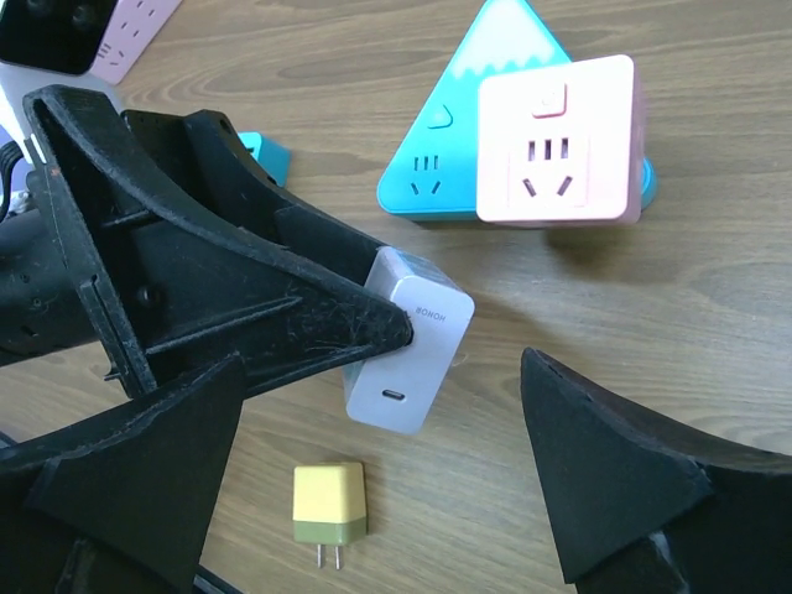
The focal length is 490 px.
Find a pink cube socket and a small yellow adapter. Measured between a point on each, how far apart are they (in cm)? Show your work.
Pink cube socket: at (557, 139), depth ≈ 18.6 cm
Small yellow adapter: at (329, 500), depth ≈ 28.7 cm
Offset in the image plane ≈ 20.6 cm
Depth offset = 28.7 - 18.6 = 10.1 cm
Total distance = √(offset in the image plane² + depth offset²) = √(20.6² + 10.1²) = 22.9 cm
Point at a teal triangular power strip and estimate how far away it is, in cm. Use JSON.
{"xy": [432, 136], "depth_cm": 27.8}
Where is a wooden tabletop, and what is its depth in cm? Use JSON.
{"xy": [693, 286], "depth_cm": 23.5}
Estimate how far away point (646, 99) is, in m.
0.26
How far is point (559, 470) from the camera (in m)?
0.11
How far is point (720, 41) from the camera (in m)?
0.25
